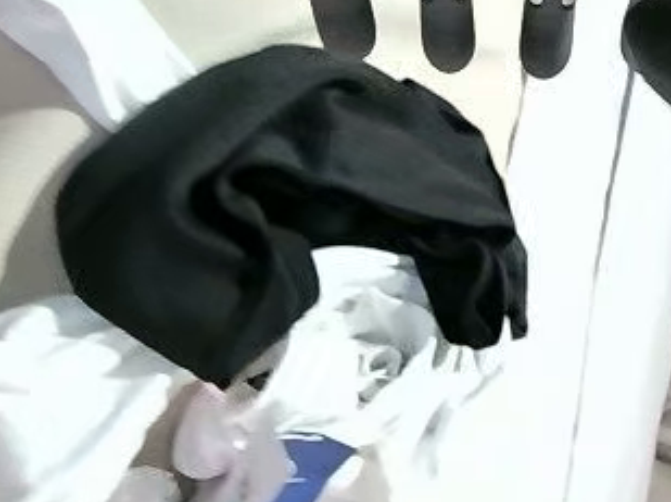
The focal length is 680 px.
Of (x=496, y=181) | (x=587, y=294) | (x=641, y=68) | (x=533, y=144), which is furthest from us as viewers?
(x=587, y=294)

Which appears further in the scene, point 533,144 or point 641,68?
point 533,144

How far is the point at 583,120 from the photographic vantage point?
81.5 cm

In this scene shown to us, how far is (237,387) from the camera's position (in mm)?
384

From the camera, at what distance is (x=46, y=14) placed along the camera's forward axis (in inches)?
15.65

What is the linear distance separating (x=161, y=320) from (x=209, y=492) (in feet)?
0.34

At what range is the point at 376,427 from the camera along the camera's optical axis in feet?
1.32

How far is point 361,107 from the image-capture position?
16.98 inches

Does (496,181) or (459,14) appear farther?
(496,181)

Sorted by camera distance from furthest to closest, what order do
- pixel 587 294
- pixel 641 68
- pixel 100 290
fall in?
pixel 587 294
pixel 100 290
pixel 641 68

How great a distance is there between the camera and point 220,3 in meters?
0.41

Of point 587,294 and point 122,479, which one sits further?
point 587,294

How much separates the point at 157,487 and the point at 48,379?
0.268 ft

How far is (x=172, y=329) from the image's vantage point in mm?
354

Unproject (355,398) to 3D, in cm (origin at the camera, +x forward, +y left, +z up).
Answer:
(39.8, -1.4, -8.3)

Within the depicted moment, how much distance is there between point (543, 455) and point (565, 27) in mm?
808

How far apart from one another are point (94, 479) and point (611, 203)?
80.1cm

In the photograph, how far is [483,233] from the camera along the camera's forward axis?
443mm

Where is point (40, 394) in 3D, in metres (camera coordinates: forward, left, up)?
(0.373, 0.135, -0.067)

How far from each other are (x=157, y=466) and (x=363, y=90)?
0.809 ft

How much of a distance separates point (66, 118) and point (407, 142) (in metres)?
0.19

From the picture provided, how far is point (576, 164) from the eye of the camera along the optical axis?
0.81m

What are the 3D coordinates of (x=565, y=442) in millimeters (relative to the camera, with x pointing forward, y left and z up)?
(942, -329, -274)
